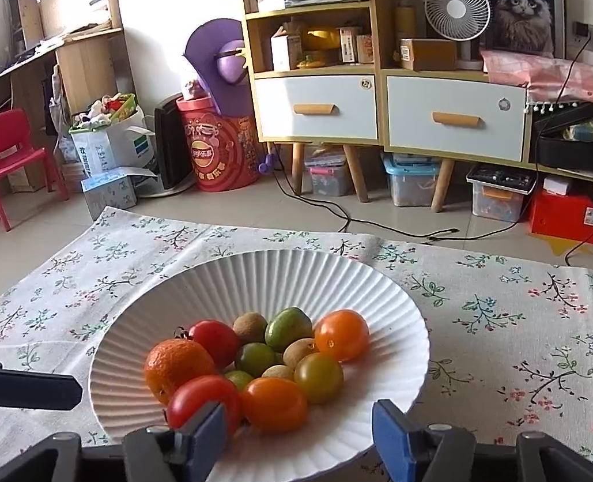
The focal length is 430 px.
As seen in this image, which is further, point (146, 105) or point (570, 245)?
point (146, 105)

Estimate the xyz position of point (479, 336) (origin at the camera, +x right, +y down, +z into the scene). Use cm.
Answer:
(13.4, 6.6, 28.7)

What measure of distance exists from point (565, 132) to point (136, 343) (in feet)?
3.44

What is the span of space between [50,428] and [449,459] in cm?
29.1

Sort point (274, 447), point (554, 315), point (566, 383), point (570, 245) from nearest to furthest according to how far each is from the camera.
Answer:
point (274, 447), point (566, 383), point (554, 315), point (570, 245)

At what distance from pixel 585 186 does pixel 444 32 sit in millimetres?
555

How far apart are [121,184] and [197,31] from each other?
61.7 cm

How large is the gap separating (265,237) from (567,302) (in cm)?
30.3

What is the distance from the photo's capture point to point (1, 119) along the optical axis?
1.64 m

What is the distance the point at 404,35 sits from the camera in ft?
3.59

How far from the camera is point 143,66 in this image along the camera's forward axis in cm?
169.3

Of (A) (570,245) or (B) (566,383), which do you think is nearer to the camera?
(B) (566,383)

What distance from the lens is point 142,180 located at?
1.58 meters

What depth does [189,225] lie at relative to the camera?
1.661 feet

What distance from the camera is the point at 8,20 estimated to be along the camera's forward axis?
1819 mm

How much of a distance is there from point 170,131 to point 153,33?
0.56m

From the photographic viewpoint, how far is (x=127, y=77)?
69.45 inches

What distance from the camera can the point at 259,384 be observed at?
0.21m

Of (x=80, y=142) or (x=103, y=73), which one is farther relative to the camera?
(x=103, y=73)

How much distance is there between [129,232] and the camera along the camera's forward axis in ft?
1.70

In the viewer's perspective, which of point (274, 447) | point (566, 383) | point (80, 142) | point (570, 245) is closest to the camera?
point (274, 447)

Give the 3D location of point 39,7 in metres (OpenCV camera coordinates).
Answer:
(-1.439, -1.408, 1.867)

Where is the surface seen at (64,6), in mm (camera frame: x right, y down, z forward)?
(-1180, -1275, 1751)
